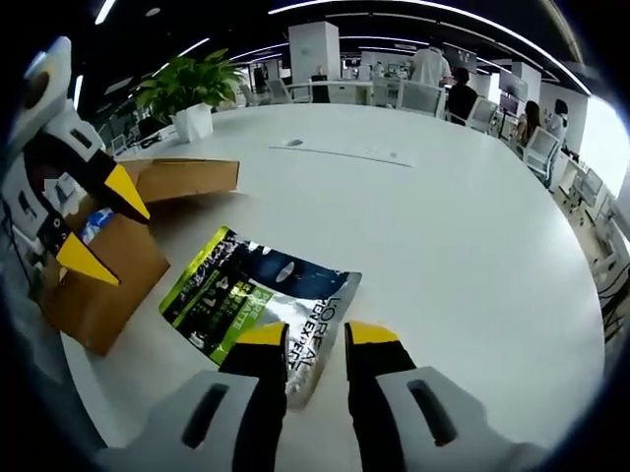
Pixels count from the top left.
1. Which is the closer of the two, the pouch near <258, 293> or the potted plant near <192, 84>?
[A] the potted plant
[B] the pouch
[B] the pouch
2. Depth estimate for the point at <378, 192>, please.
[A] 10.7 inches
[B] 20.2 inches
[A] 10.7 inches
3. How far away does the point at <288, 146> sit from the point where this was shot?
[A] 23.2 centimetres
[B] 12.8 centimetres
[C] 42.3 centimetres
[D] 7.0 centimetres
[C] 42.3 centimetres
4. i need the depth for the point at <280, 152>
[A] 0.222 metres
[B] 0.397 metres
[B] 0.397 metres
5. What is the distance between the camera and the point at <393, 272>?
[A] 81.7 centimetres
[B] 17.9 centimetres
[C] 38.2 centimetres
[B] 17.9 centimetres
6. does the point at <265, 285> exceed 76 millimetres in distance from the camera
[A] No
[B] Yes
[B] Yes
